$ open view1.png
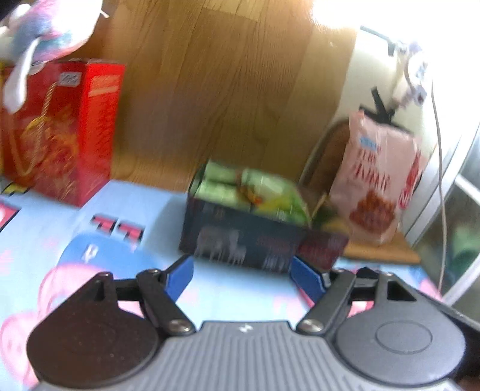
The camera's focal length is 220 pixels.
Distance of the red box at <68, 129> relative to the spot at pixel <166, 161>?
19.3 cm
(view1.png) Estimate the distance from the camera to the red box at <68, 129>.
19.6 cm
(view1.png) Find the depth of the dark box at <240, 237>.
24.6 cm
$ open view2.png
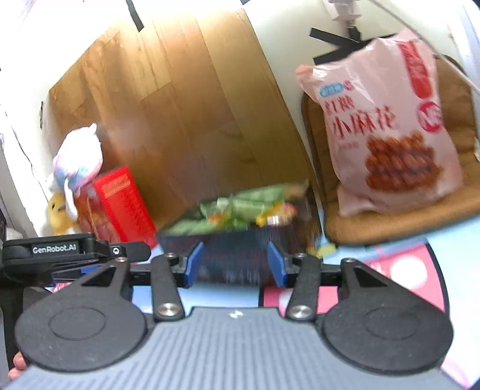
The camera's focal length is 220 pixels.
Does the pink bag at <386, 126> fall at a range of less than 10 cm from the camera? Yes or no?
no
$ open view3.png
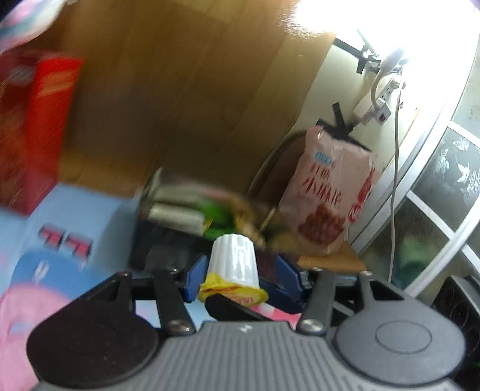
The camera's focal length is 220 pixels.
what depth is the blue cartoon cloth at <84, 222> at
24.0 cm
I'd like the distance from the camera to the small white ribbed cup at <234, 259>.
14.4 cm
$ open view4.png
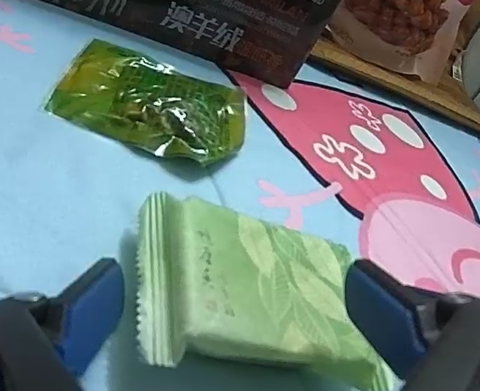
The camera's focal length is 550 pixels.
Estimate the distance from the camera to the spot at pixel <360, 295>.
13.6 cm
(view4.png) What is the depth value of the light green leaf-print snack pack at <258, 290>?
16.7 cm
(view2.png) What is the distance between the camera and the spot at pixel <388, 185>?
24.9 cm
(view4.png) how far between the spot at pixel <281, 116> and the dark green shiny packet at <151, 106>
10.7 cm
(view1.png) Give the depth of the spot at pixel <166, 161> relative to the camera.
37.4 cm
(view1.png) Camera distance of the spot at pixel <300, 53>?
29.0 cm
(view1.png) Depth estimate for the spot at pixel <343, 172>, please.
38.5 cm
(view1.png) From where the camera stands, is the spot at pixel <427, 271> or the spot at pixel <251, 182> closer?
the spot at pixel <251, 182>
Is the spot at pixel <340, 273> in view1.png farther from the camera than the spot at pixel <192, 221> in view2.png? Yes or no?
no
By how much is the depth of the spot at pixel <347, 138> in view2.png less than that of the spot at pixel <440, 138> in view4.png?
18.3 cm
